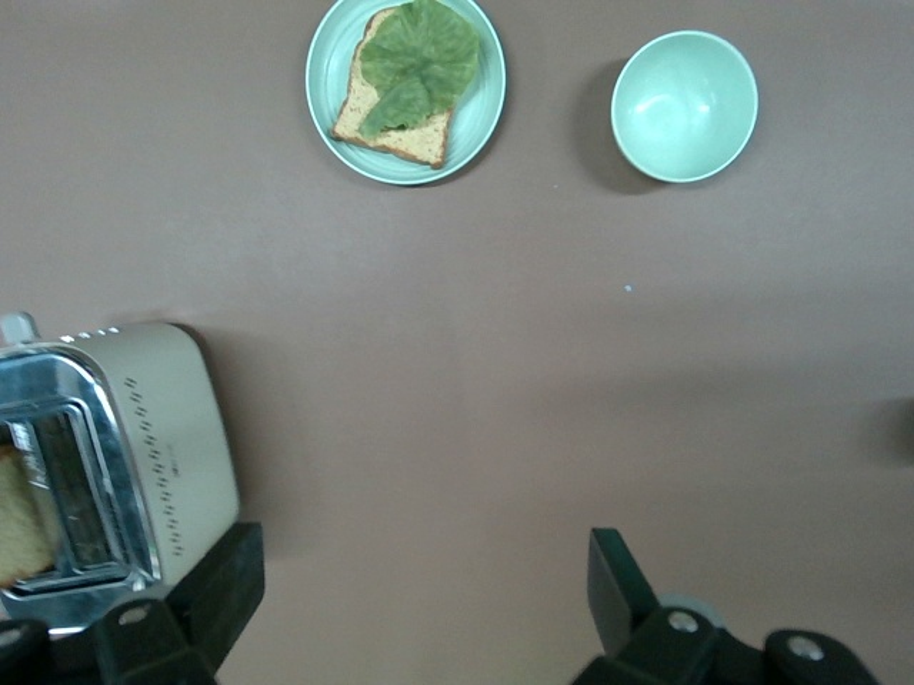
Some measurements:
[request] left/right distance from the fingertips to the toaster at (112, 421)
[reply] Left 27.7 centimeters.
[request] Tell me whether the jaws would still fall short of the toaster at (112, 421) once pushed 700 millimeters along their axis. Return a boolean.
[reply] False
